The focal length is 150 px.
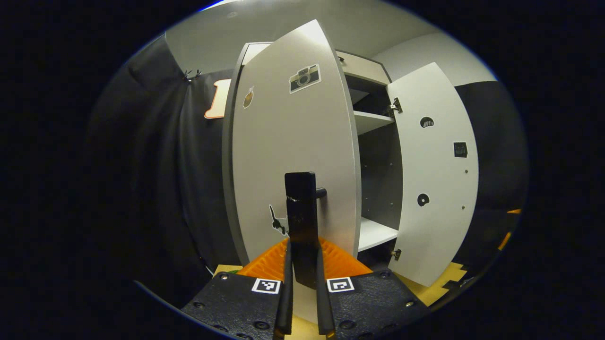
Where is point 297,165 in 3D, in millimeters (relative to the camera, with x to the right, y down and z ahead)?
(-9, -8, 158)

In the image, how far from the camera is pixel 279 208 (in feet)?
0.59

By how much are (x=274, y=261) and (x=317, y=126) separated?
138 mm

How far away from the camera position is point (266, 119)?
7.55 inches

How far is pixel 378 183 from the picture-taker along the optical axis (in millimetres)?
559

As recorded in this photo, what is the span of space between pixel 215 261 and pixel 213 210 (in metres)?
0.38

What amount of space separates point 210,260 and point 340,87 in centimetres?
101.2

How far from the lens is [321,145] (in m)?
0.14

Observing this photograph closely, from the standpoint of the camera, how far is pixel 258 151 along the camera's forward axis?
0.21 metres

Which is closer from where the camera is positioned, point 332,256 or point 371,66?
point 332,256

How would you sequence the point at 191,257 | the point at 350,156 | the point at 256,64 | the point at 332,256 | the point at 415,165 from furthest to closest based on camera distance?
the point at 191,257, the point at 415,165, the point at 256,64, the point at 350,156, the point at 332,256

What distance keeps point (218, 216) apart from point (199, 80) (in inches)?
35.66

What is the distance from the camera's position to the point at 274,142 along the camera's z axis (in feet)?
0.60

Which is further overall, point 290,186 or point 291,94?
point 291,94

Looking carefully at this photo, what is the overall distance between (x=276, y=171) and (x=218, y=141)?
606 mm

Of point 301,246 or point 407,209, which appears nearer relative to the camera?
point 301,246

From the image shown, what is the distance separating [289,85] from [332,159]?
12.4 cm

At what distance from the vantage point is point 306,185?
10.6 cm

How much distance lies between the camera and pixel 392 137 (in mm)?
450

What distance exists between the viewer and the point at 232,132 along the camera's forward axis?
27.2 cm

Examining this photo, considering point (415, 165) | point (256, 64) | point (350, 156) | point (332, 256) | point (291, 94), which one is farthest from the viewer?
point (415, 165)

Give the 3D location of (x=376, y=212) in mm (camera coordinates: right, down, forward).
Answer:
(296, 190, 575)

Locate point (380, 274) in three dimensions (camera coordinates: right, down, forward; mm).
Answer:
(42, 65, 60)
